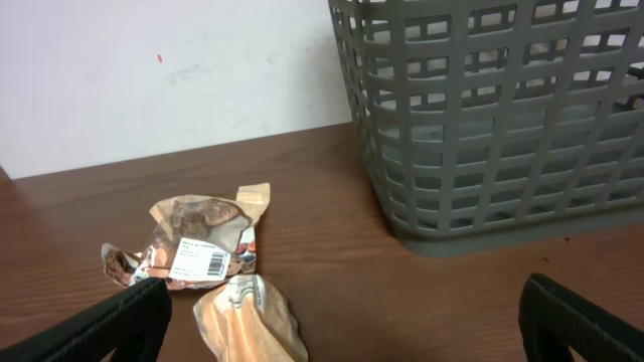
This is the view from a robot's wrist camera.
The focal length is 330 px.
the spot at (26, 136) or the spot at (236, 329) nearer to camera
The spot at (236, 329).

From this vantage point, how far off is the spot at (291, 328)?
Approximately 0.247 m.

How much farther off is the spot at (182, 170) than the spot at (605, 201)?
Approximately 0.275 m.

For this image, determine the depth of the spot at (215, 68).
Approximately 0.557 m.

what is distance of the spot at (509, 139) to the camera
Approximately 0.227 m.

